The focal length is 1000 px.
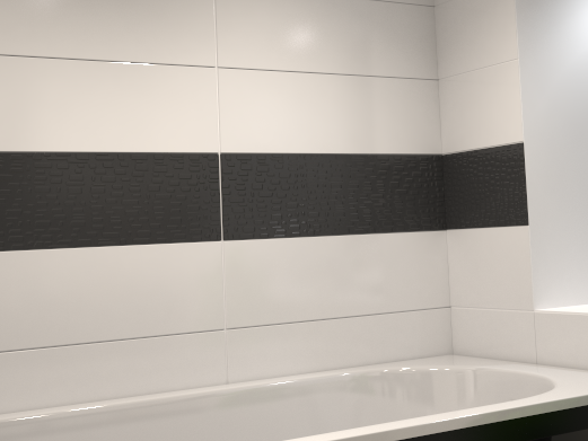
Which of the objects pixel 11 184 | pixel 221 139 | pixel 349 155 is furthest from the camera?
pixel 349 155

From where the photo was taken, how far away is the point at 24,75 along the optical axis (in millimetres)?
2960

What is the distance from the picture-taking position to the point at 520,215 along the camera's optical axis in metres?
3.30

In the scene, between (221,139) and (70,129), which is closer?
(70,129)

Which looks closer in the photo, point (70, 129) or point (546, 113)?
point (70, 129)

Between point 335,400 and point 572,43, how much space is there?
1.47 metres

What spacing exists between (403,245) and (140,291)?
978 millimetres

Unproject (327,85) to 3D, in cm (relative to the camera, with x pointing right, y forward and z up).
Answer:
(12, 345, 47)

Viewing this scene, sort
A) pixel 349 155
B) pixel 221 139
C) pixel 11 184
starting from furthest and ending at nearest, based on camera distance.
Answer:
pixel 349 155 > pixel 221 139 > pixel 11 184

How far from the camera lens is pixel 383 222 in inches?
139

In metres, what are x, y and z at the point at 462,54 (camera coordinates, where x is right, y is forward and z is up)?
(0.61, 3.54, 0.60)

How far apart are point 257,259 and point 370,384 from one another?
1.83 feet

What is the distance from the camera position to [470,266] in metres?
3.55

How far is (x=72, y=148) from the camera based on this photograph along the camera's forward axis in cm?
302

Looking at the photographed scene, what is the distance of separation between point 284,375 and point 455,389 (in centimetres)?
56

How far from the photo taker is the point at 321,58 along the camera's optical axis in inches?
135

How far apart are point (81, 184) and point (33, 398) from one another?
2.04ft

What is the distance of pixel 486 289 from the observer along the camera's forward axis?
3468 mm

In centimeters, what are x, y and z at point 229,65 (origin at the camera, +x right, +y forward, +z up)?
(-21, 327, 51)

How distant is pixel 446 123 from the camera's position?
11.9ft

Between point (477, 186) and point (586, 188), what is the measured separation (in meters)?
0.38

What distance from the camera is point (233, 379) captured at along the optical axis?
324cm
